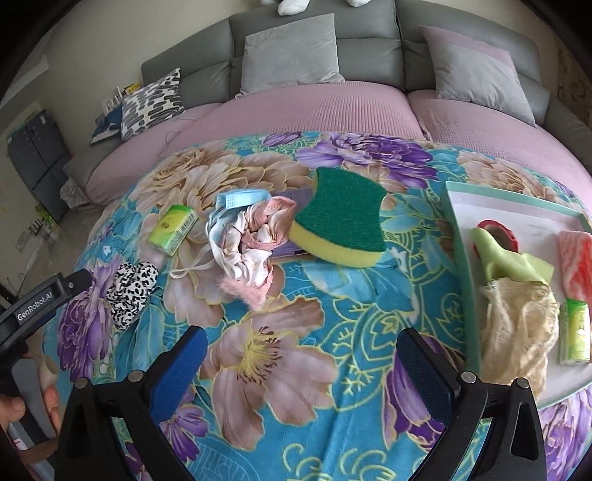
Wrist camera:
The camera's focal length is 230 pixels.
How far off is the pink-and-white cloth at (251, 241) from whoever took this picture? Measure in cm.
Somewhere near 19 cm.
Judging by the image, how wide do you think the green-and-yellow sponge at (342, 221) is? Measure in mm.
Approximately 66 mm.
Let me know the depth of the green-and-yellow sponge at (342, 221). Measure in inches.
Around 7 in.
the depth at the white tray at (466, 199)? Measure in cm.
Maybe 20 cm.
